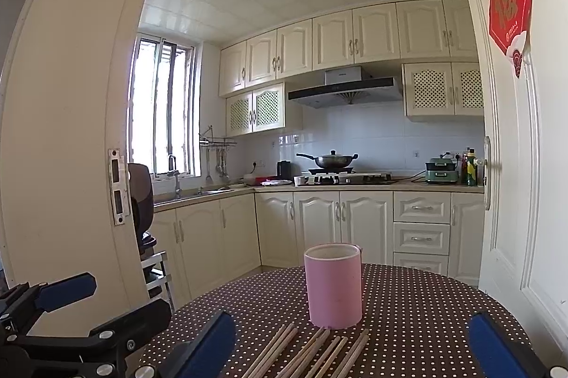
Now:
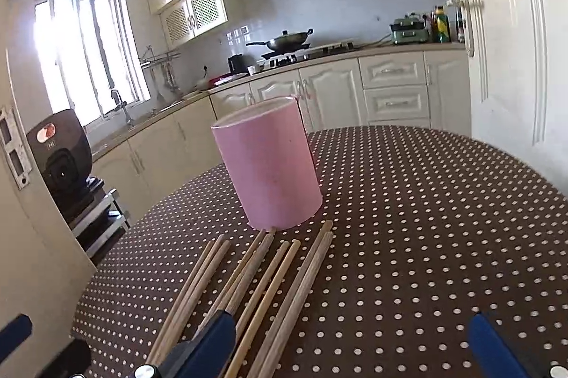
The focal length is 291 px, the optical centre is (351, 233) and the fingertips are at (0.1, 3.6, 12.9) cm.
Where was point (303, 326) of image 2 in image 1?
out of view
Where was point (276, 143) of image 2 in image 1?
[345, 277]
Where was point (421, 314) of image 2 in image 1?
out of view
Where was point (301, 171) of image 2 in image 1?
[354, 296]
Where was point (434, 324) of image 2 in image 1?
out of view
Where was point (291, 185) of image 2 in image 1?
[347, 304]
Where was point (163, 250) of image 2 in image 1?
[239, 323]
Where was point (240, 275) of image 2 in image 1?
[306, 353]
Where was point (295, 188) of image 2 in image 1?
[349, 306]
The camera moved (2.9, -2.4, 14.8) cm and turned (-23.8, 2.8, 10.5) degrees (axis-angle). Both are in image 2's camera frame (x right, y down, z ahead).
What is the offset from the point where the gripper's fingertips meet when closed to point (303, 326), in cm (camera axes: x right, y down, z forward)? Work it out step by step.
Same point in image 1: out of view, so can't triangulate
Estimated depth ≈ 17.3 cm
Right of the camera ≈ -3.0 cm
Down from the camera ≈ 5.8 cm
From the fingertips = (right, down, depth) - fingertips = (-3.0, 5.8, 17.3) - (0.1, 3.6, 12.9) = (-3.1, 2.2, 4.4) cm
Between the fingers? no
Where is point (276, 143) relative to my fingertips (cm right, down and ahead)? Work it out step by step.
Same point in image 1: (345, 277)
Lens distortion: too large to triangulate
Estimated depth ≈ 21.6 cm
Right of the camera ≈ -5.9 cm
Down from the camera ≈ -7.1 cm
From the fingertips = (right, down, depth) - fingertips = (-5.9, -7.1, 21.6) - (0.1, 3.6, 12.9) = (-6.0, -10.7, 8.7) cm
Between the fingers? no
